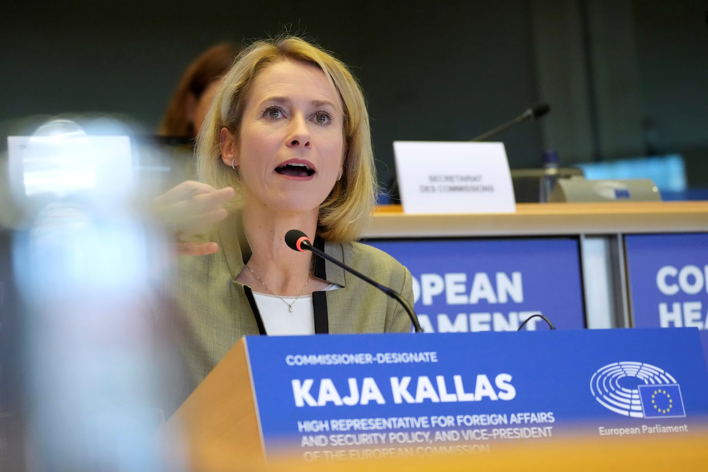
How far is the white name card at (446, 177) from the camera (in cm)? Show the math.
Edges: (396, 177), (511, 177)
Actual size across the view ≈ 34.1 cm
Size in the image = 511 − 396 = 115 px
Focal length ≈ 1560 px
Distance from the camera = focal length × actual size / size in the image = 1560 × 34.1 / 115 = 462.6 cm
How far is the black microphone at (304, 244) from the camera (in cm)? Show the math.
Edges: (286, 232), (418, 322)
Actual size across the view ≈ 22.1 cm
Size in the image = √((418 − 286)² + (322 − 232)²) = 160 px
Distance from the camera = focal length × actual size / size in the image = 1560 × 22.1 / 160 = 215.5 cm
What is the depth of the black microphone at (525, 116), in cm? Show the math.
Edges: (472, 141), (550, 105)
Actual size across the view ≈ 32.2 cm
Size in the image = √((550 − 472)² + (141 − 105)²) = 86 px
Distance from the camera = focal length × actual size / size in the image = 1560 × 32.2 / 86 = 584.1 cm
